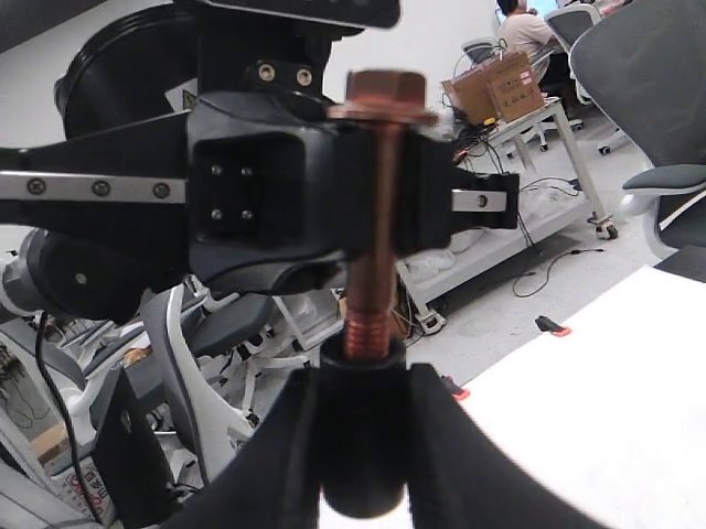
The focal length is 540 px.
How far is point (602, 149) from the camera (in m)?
3.844
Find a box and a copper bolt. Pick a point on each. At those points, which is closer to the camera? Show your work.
Box: pixel (513, 87), depth ≈ 288.4 cm
Copper bolt: pixel (386, 99), depth ≈ 9.5 cm
Compare the depths: 9.5 < 288.4
Closer to the camera: copper bolt
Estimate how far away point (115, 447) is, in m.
1.168
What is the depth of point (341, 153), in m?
0.094
